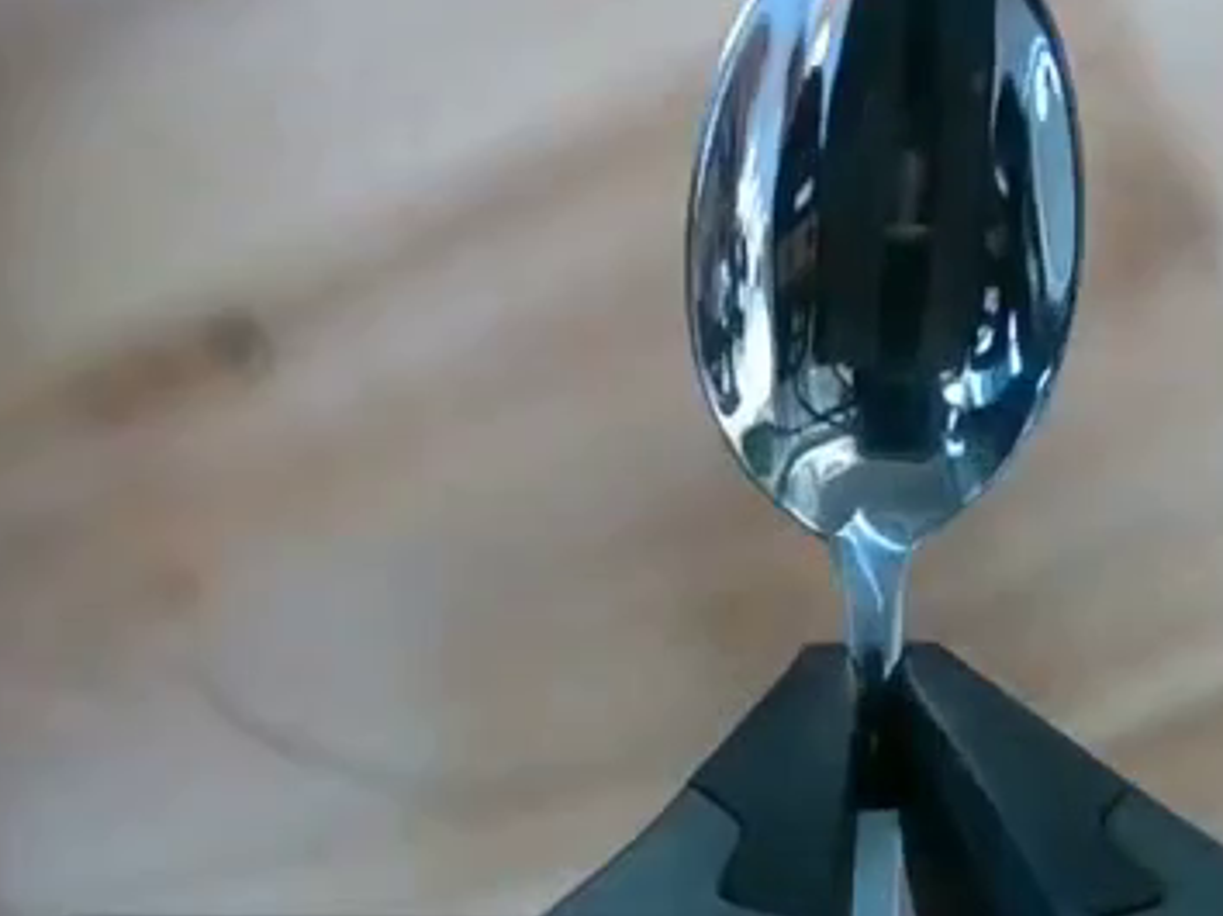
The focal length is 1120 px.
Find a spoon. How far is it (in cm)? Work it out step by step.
Pixel: (889, 212)
Edge pixels: (690, 222), (1072, 317)
Size in the image = √((1072 − 690)² + (317 − 222)²) = 394 px
True size ≈ 3.7 cm
Distance = focal length × true size ÷ size in the image = 1120 × 3.7 ÷ 394 = 10.5 cm
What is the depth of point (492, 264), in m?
0.13
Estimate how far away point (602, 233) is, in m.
0.13
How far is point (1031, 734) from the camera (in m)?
0.08
